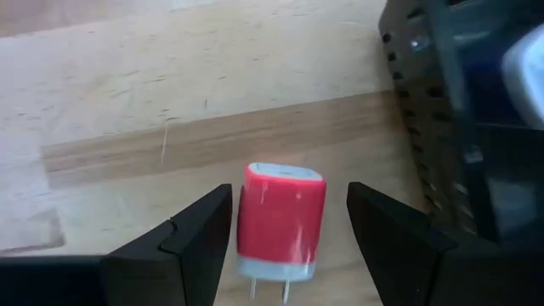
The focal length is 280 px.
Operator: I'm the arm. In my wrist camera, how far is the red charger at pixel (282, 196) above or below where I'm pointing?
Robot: 11 mm up.
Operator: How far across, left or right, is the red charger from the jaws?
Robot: 6 mm to the left.
